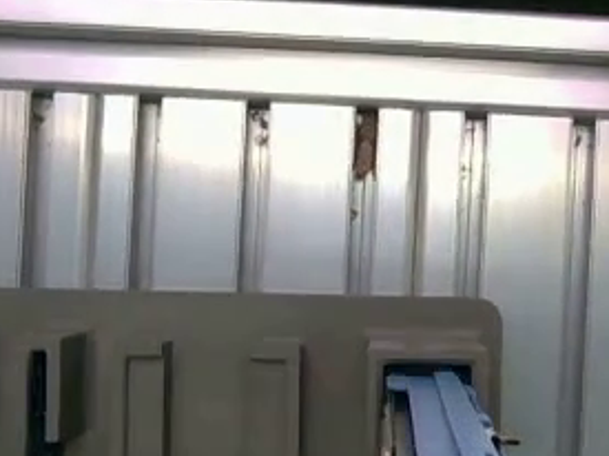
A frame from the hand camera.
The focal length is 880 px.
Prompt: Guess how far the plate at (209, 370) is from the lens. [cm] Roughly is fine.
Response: 32 centimeters

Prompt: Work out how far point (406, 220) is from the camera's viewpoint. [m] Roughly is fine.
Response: 0.32 meters

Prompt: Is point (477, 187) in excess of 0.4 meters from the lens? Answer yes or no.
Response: No

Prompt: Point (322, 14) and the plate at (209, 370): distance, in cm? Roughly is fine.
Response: 14 centimeters

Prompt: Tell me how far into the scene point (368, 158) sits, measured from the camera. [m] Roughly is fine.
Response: 0.33 meters

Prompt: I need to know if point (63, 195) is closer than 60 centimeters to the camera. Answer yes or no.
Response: Yes

